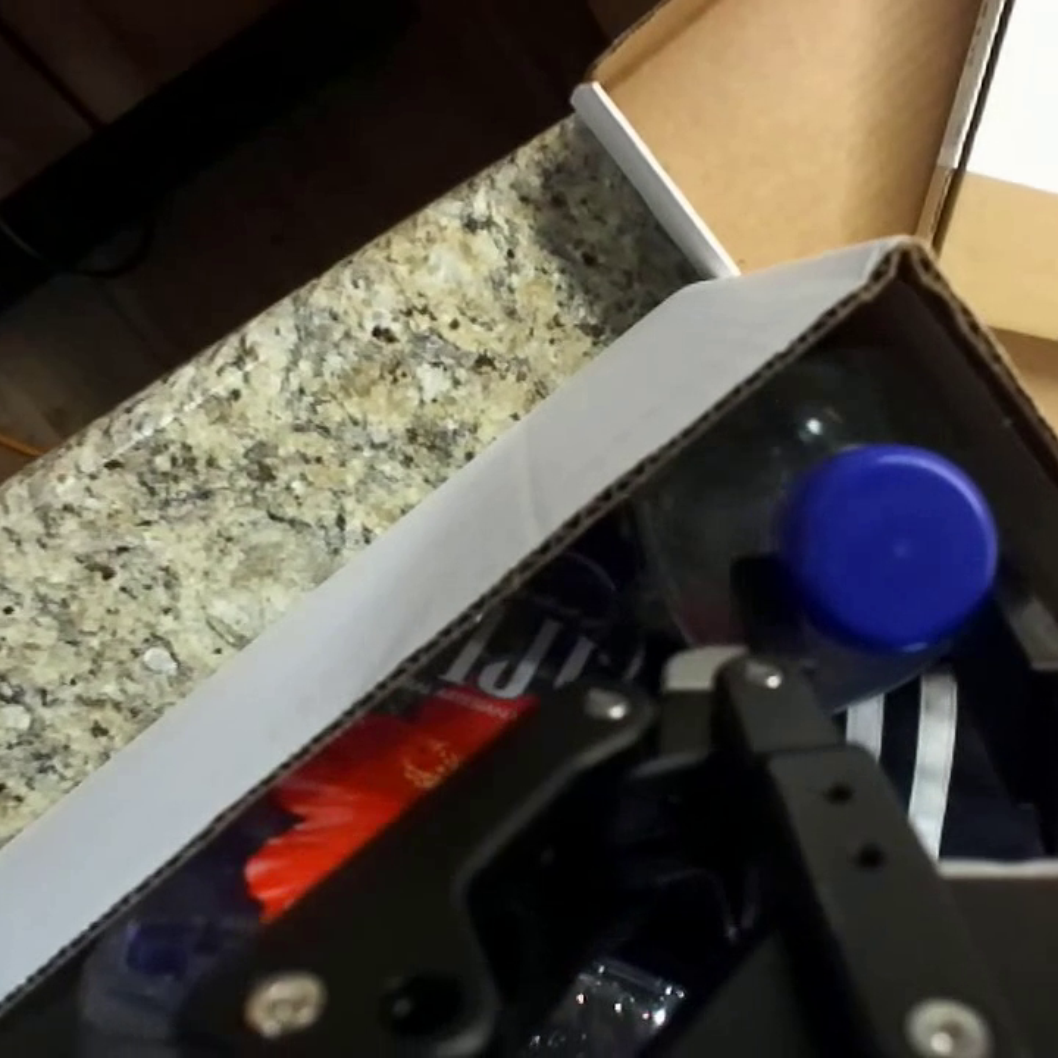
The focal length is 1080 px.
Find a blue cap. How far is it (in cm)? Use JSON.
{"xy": [888, 526], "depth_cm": 14.9}
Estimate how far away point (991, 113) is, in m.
0.382
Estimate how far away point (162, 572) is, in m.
0.407
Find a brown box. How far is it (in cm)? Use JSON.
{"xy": [763, 105], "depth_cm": 40.4}
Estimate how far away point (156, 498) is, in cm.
40.1
